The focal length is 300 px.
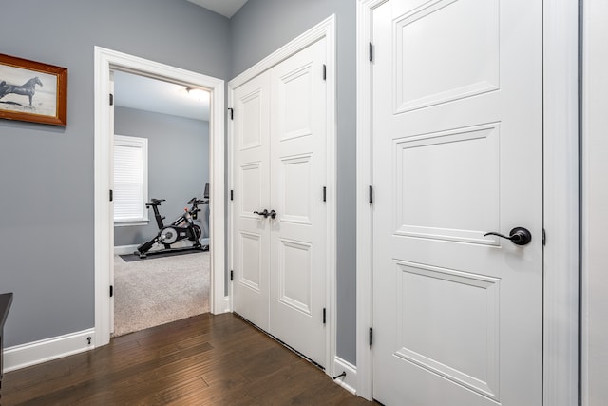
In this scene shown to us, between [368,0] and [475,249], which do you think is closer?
[475,249]

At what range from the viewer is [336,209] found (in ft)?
5.93

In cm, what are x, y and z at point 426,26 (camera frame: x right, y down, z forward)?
(55, -80, 138)

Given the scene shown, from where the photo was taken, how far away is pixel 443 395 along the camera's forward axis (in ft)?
4.42

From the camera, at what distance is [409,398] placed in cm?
146

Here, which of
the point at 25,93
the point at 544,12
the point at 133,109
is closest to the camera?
the point at 544,12

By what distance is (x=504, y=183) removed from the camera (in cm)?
115

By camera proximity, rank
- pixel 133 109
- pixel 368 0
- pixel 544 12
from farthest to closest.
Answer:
1. pixel 133 109
2. pixel 368 0
3. pixel 544 12

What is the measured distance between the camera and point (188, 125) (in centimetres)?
634

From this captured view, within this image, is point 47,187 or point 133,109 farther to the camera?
point 133,109

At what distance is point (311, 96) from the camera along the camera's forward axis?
1.97m

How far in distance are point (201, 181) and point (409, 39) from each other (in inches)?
230

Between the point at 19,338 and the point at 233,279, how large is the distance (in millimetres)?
1461

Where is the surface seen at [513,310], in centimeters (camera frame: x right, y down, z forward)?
(78, 40, 114)

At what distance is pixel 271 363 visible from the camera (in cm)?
196

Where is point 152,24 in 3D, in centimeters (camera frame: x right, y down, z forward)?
(-120, -142, 241)

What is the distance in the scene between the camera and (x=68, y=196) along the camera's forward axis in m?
2.07

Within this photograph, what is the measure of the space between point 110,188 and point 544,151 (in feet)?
8.39

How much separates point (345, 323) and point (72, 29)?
2646 mm

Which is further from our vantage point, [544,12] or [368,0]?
[368,0]

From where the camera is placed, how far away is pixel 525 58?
1.08 metres

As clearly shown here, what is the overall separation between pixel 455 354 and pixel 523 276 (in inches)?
18.1

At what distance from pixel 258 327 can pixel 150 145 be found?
4.80 metres
